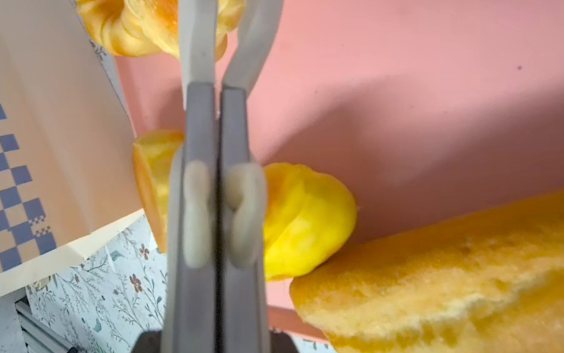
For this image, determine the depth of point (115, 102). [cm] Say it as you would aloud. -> Thirty-five centimetres
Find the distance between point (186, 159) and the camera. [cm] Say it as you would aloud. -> Eight centimetres
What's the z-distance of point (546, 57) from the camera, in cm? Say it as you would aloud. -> Seventeen centimetres
